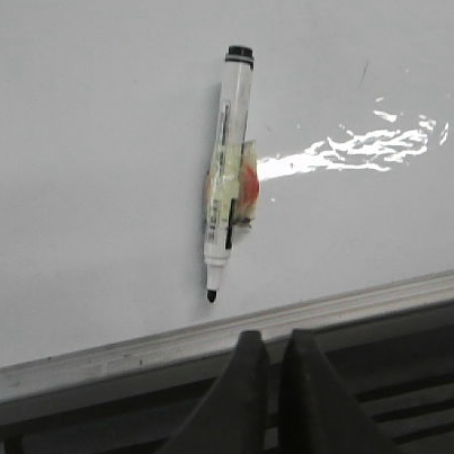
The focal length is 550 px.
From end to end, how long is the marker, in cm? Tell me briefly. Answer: The longest visible dimension of the marker is 13.3 centimeters.
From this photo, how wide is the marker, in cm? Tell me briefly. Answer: To grasp the marker, the gripper must open about 1.6 centimeters.
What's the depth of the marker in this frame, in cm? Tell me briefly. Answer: The marker appears at a camera distance of 28.9 centimeters.
